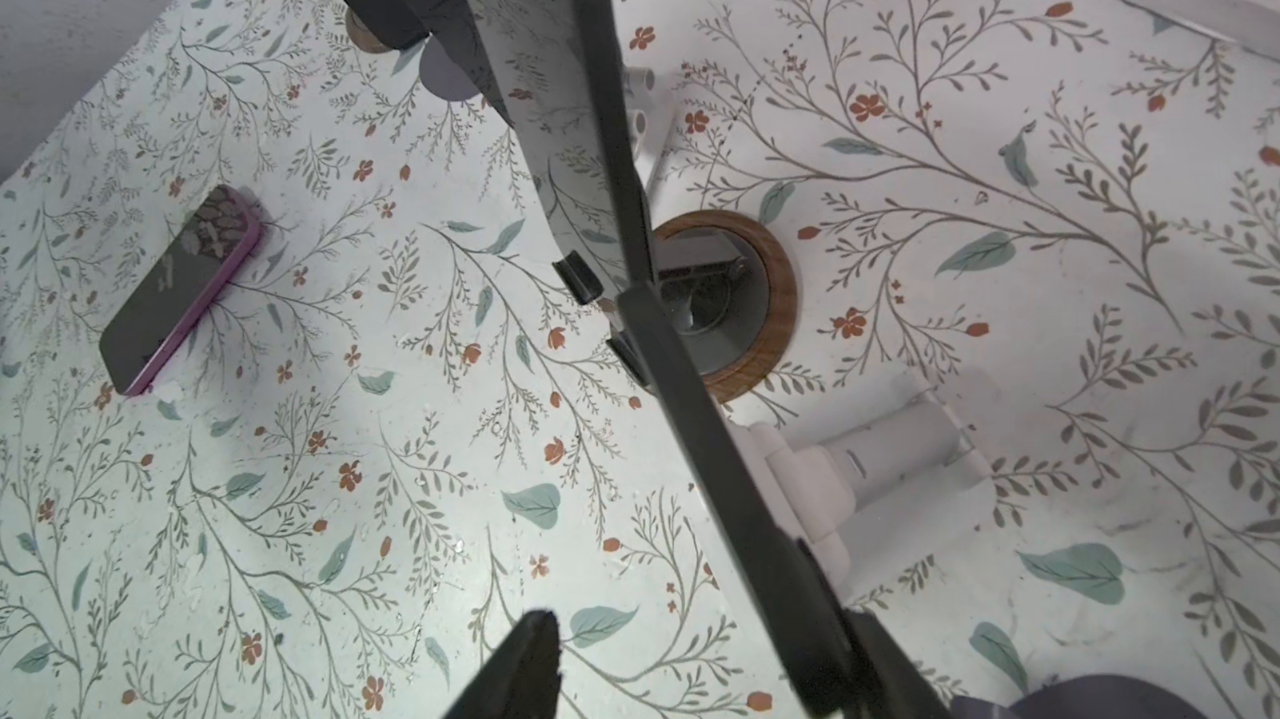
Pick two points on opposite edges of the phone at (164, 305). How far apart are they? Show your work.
Physical span ≈ 15.1 cm
Endpoints: (109, 378), (244, 202)
Span in the image = sqrt((244 - 109)^2 + (378 - 202)^2) = 222 px
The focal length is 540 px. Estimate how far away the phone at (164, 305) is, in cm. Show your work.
Distance from the camera = focal length * physical span / span in the image = 540 * 15.1 / 222 = 36.7 cm
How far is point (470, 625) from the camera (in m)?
0.254
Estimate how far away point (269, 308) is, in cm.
36.1
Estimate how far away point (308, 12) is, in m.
0.453
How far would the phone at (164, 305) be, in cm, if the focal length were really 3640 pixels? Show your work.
Distance from the camera = focal length * physical span / span in the image = 3640 * 15.1 / 222 = 247.6 cm
